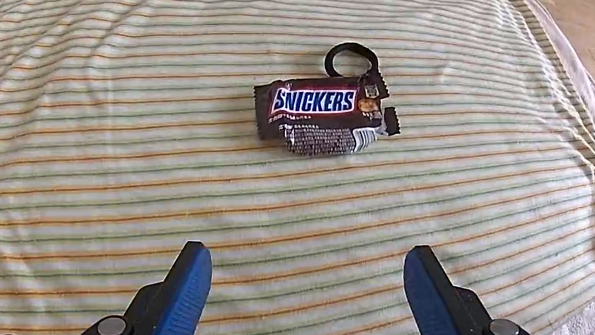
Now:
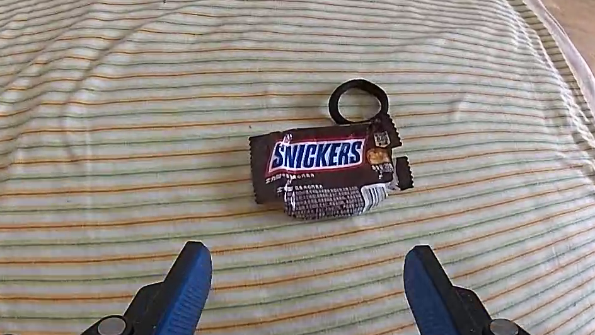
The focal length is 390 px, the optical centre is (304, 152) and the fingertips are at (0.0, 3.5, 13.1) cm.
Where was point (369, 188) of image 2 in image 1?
[359, 130]
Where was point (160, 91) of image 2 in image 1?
[175, 48]
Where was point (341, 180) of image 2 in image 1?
[335, 122]
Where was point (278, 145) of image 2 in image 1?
[280, 91]
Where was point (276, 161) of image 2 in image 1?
[277, 104]
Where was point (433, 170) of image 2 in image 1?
[418, 122]
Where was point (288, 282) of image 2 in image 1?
[288, 208]
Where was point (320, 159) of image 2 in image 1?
[316, 105]
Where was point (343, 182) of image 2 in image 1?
[336, 124]
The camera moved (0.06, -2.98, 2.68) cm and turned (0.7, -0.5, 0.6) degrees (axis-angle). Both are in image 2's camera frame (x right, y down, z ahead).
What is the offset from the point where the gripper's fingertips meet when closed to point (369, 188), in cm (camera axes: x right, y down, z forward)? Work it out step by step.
In image 1: (359, 130)
Lens distortion: small
Corrected for the turn = (359, 130) rotated by (-0.7, 0.5, -0.6) degrees = (362, 134)
Parallax in y = 134 - 188 = -54 px
Pixels from centre = 134 - 152 = -18 px
Depth = (focal length * move down - pixels from centre * move ahead) / parallax = (390 * (-2.98) - (-18) * 2.68) / (-54) = (-1162.2 - (-48.24)) / (-54) = -1113.96 / (-54) = 20.6 cm
Right of the camera = (x - centre x) * depth / focal length = (369 - 304) * 20.6 / 390 = 3.4 cm
Down from the camera = (y - centre y) * depth / focal length = (188 - 152) * 20.6 / 390 = 1.9 cm
Offset = (right, down, depth) - fingertips = (3.4, 1.9, 20.6) - (0.0, 3.5, 13.1) = (3.4, -1.6, 7.5) cm
Between the fingers? no
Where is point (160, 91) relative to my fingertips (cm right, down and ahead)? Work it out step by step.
In image 1: (175, 48)
Lens distortion: too large to triangulate
Estimated depth: about 21.6 cm
Right of the camera: about -8.5 cm
Down from the camera: about -3.6 cm
Offset = (right, down, depth) - fingertips = (-8.5, -3.6, 21.6) - (0.0, 3.5, 13.1) = (-8.5, -7.1, 8.5) cm
Between the fingers? no
